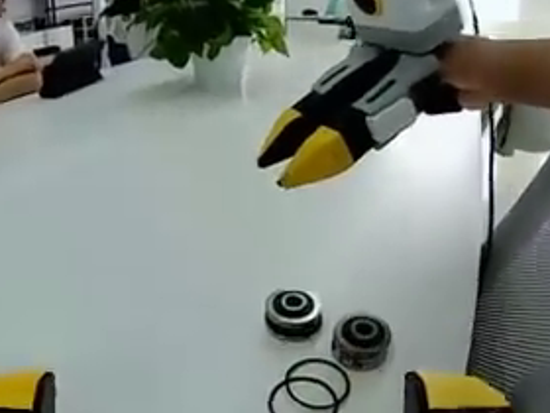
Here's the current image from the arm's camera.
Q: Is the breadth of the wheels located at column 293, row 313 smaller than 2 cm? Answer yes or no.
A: no
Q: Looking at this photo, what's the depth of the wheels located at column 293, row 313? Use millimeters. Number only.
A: 294
